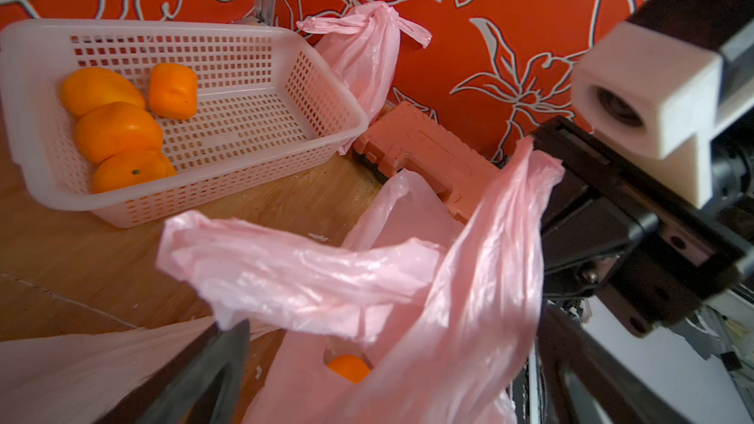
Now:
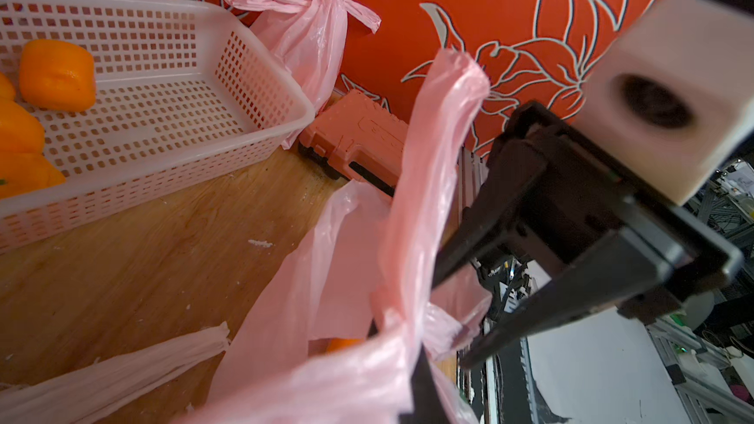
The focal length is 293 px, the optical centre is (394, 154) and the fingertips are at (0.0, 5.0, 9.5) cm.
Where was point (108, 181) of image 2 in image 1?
[205, 174]
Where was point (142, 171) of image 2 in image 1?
[230, 168]
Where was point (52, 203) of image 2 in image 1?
[170, 189]
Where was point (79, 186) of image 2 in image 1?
[186, 177]
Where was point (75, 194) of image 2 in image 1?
[184, 183]
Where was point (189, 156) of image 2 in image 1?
[264, 158]
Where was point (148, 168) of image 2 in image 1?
[234, 166]
